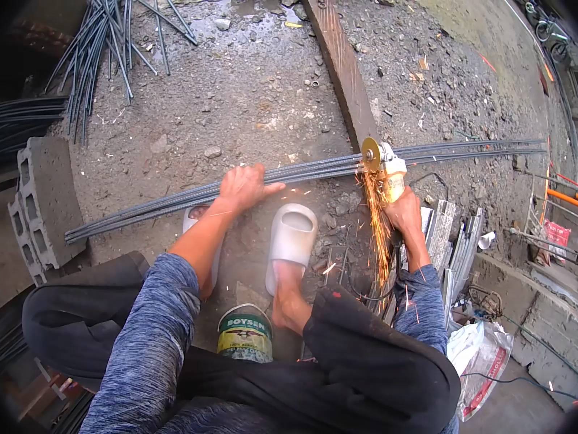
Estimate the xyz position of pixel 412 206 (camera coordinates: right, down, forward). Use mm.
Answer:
(284, -25, 456)

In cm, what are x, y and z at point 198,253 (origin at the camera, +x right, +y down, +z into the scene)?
(-14.1, 5.7, 32.1)

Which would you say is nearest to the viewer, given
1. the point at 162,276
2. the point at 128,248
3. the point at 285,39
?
the point at 162,276

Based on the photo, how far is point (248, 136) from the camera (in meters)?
0.545

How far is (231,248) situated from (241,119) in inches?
13.93

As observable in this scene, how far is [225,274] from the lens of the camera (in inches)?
24.26

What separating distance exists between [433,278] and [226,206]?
17.55 inches

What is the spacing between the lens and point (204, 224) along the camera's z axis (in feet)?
1.202

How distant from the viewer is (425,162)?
2.141ft

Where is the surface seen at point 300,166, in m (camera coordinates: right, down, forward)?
(0.030, -0.126, 0.548)

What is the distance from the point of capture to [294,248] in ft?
1.857

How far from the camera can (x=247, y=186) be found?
467mm

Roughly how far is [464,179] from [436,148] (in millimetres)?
221

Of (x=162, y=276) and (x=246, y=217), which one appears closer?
(x=162, y=276)

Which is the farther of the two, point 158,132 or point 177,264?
point 158,132

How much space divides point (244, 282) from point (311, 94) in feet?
1.863

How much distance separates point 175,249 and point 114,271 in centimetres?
13.0

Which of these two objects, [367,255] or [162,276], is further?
[367,255]

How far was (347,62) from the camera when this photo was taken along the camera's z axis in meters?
0.476

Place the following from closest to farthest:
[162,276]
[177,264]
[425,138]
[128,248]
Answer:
[162,276]
[177,264]
[128,248]
[425,138]

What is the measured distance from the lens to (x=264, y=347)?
1.739 ft

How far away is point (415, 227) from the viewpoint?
0.432m

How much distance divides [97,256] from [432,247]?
44.94 inches
